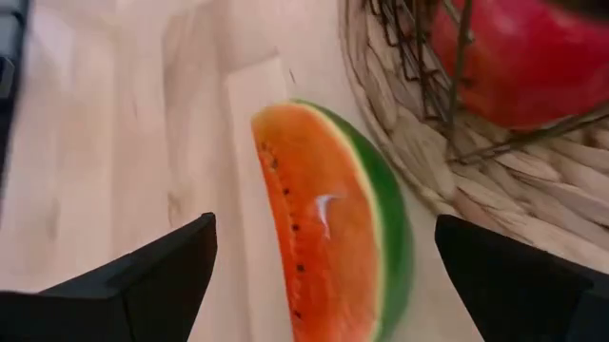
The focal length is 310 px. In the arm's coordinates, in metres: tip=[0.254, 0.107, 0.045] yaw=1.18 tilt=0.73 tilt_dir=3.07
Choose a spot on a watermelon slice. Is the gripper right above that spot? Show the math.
Watermelon slice: pixel (337, 202)
Spot straight below the gripper: (341, 234)
Gap right in the image: about -0.001 m
Gap up in the image: about 0.014 m
Image right, in the arm's axes = (cos(yaw), sin(yaw)) = (cos(1.18), sin(1.18)) = (0.381, 0.925)
Image up, in the arm's axes = (-sin(yaw), cos(yaw)) = (-0.925, 0.381)
Move = gap right * image right + gap up * image up = -0.001 * (0.381, 0.925) + 0.014 * (-0.925, 0.381) = (-0.013, 0.004) m
Goal = tip + move = (0.254, 0.107) + (-0.013, 0.004) = (0.241, 0.111) m
Length of the move = sqrt((-0.013)^2 + 0.004^2) = 0.014 m
Lined up (within 0.02 m)? 0.014 < 0.02, so yes
